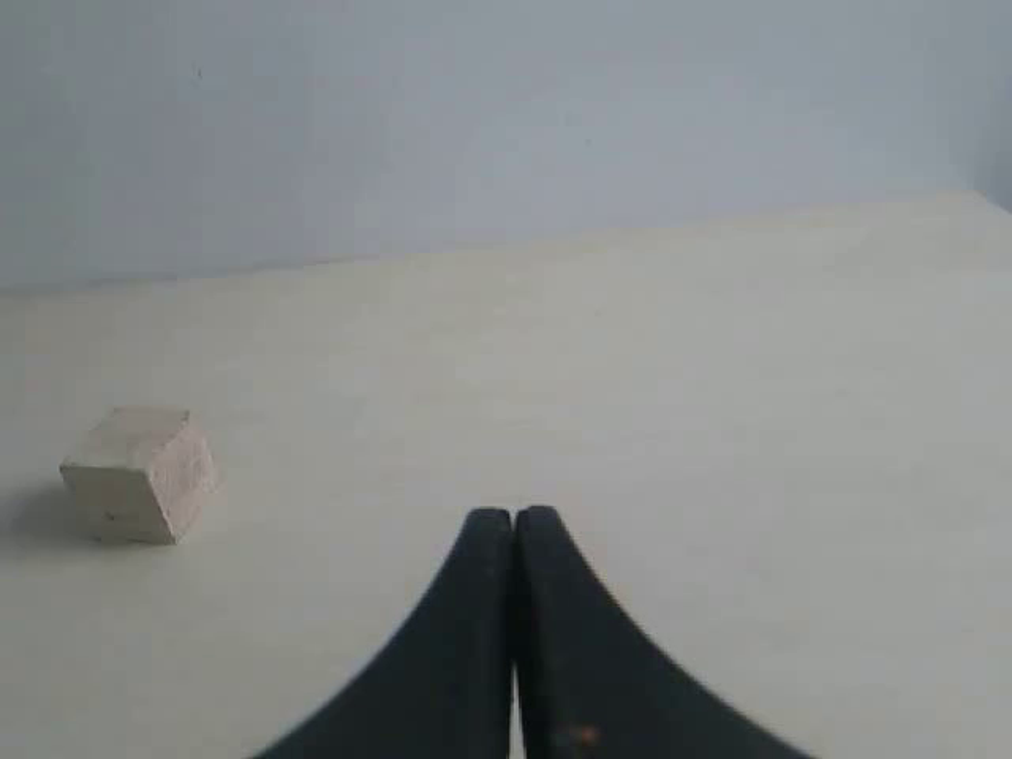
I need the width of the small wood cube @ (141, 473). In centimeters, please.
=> 7.4 cm
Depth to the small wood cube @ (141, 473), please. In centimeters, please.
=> 38.5 cm
